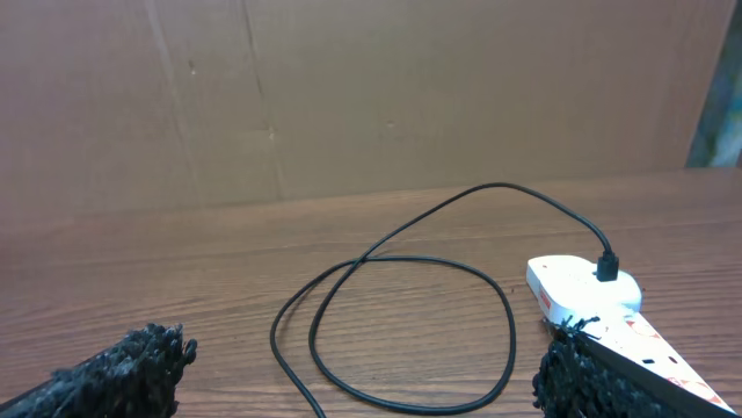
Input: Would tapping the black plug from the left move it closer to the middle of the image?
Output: no
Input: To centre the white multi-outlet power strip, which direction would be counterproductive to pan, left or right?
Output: left
